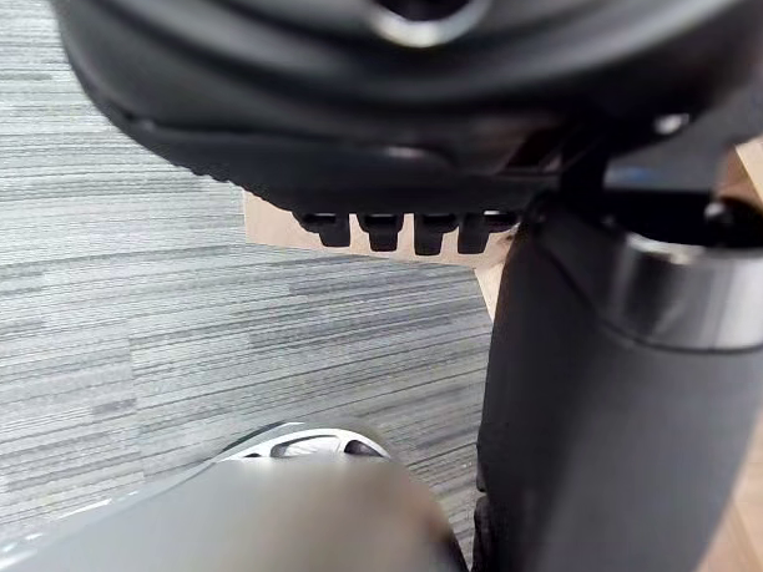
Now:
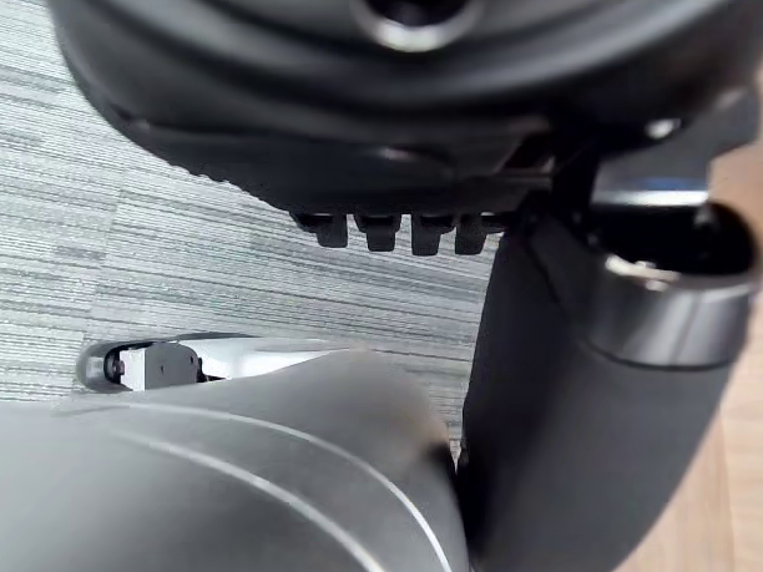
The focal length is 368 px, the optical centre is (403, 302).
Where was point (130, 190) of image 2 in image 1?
[136, 336]
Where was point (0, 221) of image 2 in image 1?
[35, 404]
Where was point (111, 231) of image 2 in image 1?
[134, 377]
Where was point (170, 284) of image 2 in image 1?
[198, 404]
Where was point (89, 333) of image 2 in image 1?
[147, 470]
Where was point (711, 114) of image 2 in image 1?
on the gripper
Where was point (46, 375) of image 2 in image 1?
hidden
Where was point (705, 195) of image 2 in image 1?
moved
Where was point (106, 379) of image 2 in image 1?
hidden
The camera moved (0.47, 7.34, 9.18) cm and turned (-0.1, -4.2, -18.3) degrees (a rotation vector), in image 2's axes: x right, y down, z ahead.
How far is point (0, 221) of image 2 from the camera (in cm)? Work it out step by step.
Same point in image 1: (35, 404)
Lens distortion: too large to triangulate
Depth ≈ 40.8 cm
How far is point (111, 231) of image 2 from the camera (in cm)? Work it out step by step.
Same point in image 1: (134, 377)
Lens distortion: small
Corrected for the turn = (134, 377) rotated by (0.1, 4.2, 18.3) degrees = (164, 293)
Parallax in y = 293 - 231 = 62 px
Pixels from centre = 293 - 302 = -9 px
Depth = (focal length · move down - pixels from centre · move ahead) / parallax = (368 · 7.34 - (-9) · 9.18) / 62 = (2701.12 - (-82.62)) / 62 = 2783.74 / 62 = 44.9 cm
